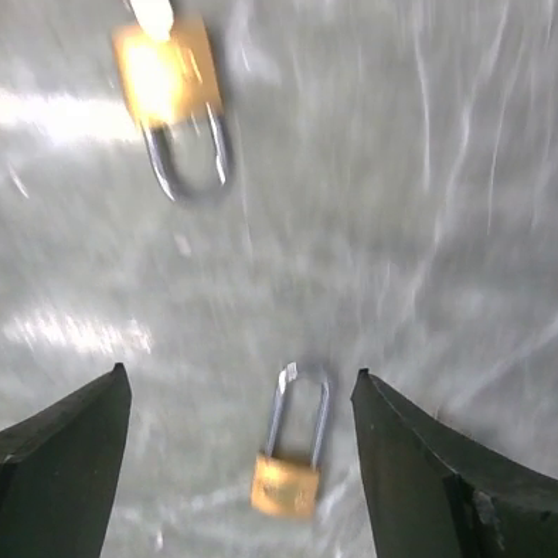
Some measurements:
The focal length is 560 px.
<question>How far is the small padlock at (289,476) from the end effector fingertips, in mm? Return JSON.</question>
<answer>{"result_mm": 118}</answer>
